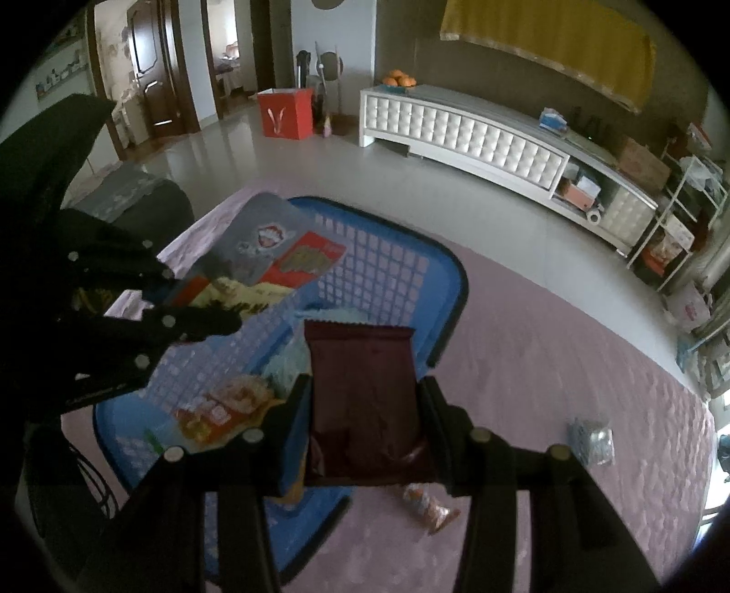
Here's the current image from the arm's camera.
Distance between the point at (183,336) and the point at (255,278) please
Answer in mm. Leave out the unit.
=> 51
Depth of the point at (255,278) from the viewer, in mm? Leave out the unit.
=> 147
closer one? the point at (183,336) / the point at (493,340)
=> point at (183,336)
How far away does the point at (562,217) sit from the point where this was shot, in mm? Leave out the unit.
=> 1179
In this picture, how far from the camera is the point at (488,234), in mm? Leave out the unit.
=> 1070
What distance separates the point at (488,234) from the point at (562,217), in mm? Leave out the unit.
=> 586
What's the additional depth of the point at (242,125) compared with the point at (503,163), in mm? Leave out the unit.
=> 719
